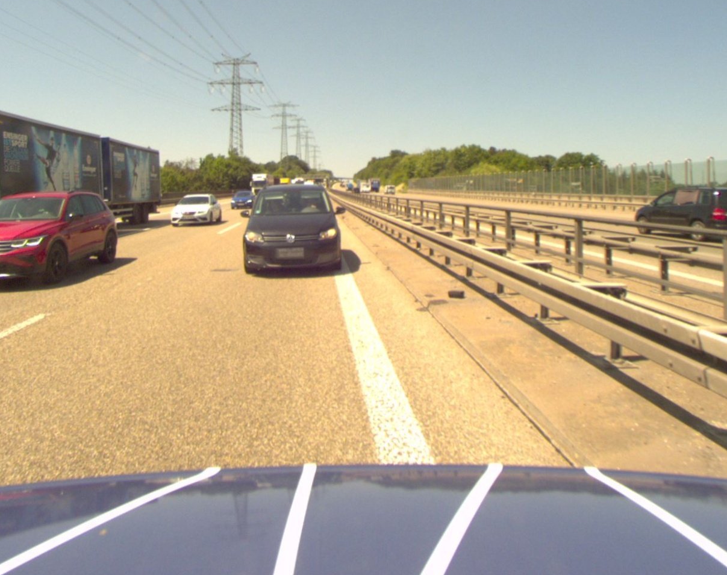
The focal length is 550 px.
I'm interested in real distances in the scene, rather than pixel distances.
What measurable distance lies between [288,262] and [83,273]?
5014mm

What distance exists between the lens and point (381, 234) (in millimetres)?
17213

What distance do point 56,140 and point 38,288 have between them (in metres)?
10.5

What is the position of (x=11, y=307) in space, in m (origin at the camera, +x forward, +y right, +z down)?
(7.90, -5.31, 0.31)

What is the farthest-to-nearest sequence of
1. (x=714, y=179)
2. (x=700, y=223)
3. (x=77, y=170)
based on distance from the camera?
1. (x=714, y=179)
2. (x=77, y=170)
3. (x=700, y=223)

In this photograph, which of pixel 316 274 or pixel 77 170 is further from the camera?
pixel 77 170

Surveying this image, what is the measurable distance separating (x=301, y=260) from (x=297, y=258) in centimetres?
7

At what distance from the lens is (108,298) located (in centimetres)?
853

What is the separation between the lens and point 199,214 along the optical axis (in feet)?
76.7

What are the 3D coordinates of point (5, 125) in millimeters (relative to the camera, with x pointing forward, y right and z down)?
(13836, -10054, -4429)

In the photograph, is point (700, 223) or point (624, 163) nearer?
point (700, 223)

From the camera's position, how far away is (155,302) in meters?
8.17

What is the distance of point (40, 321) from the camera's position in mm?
7073

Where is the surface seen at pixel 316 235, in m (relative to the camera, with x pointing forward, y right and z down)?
(9.84, -0.91, -0.96)

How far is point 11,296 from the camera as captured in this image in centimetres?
877

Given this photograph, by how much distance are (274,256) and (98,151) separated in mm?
15335

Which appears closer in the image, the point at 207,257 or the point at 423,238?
the point at 423,238

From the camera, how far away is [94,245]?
10.7 meters

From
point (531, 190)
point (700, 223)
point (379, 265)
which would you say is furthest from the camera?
point (531, 190)

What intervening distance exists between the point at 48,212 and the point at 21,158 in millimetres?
4835

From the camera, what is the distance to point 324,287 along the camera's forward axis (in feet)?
30.0

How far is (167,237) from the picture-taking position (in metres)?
19.3

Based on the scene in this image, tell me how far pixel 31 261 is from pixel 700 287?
10.8 m
